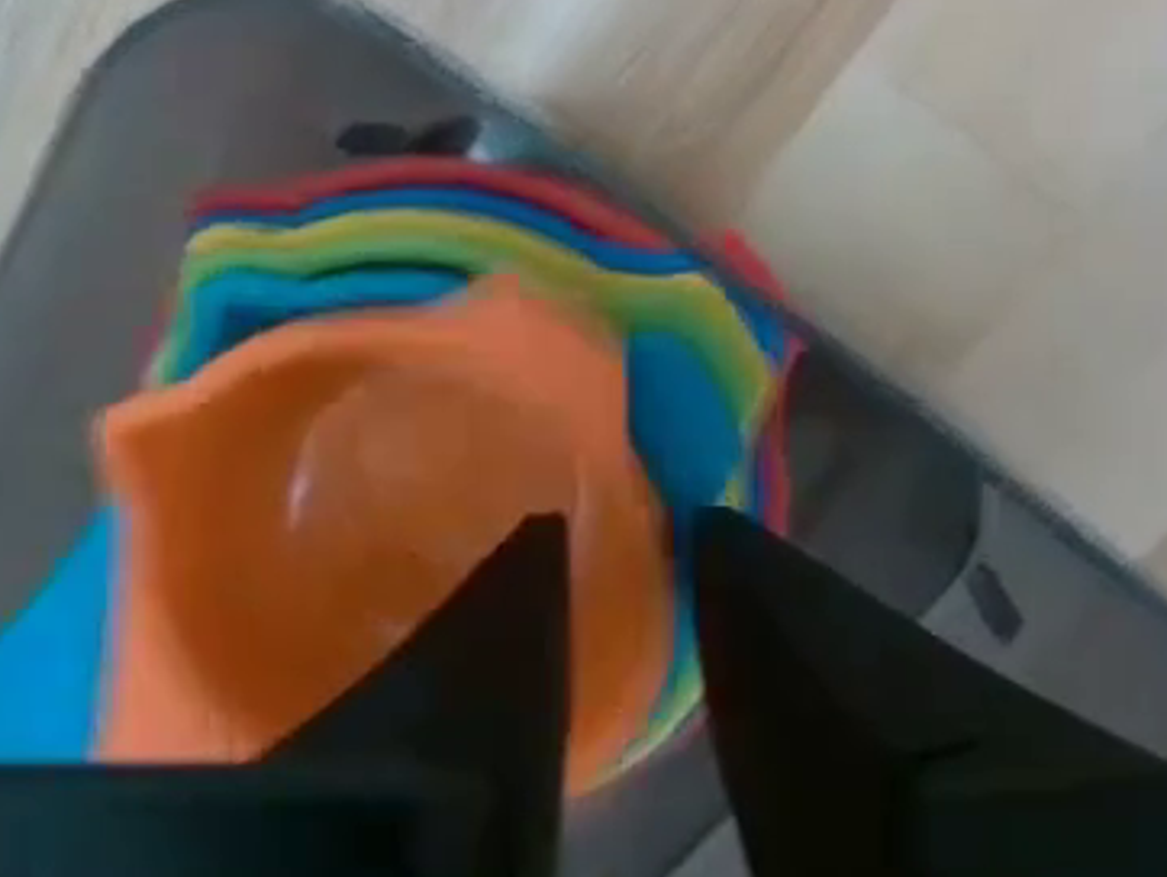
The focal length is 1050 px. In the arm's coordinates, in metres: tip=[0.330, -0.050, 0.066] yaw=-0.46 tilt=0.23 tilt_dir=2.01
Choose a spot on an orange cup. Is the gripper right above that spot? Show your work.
Orange cup: pixel (359, 527)
Going straight down, the gripper lands at: (631, 534)
Error right in the image ≈ -0.035 m
Error up in the image ≈ -0.005 m
Image right, in the arm's axes = (cos(yaw), sin(yaw)) = (cos(-0.46), sin(-0.46)) = (0.896, -0.444)
Image up, in the arm's axes = (-sin(yaw), cos(yaw)) = (0.444, 0.896)
Move = error right × image right + error up × image up = -0.035 × (0.896, -0.444) + (-0.005) × (0.444, 0.896) = (-0.034, 0.011) m
Target = tip + move = (0.330, -0.050) + (-0.034, 0.011) = (0.296, -0.039) m
Length of the move = √((-0.034)² + 0.011²) = 0.036 m
Lined up (within 0.02 m)? 0.036 ≥ 0.02, so no
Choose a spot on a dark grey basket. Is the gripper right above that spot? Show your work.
Dark grey basket: pixel (133, 204)
Going straight down, the gripper lands at: (631, 534)
Error right in the image ≈ -0.099 m
Error up in the image ≈ 0.033 m
Image right, in the arm's axes = (cos(yaw), sin(yaw)) = (cos(-0.46), sin(-0.46)) = (0.896, -0.444)
Image up, in the arm's axes = (-sin(yaw), cos(yaw)) = (0.444, 0.896)
Move = error right × image right + error up × image up = -0.099 × (0.896, -0.444) + 0.033 × (0.444, 0.896) = (-0.074, 0.074) m
Target = tip + move = (0.330, -0.050) + (-0.074, 0.074) = (0.256, 0.024) m
Length of the move = √((-0.074)² + 0.074²) = 0.105 m
Lined up (within 0.02 m)? 0.105 ≥ 0.02, so no
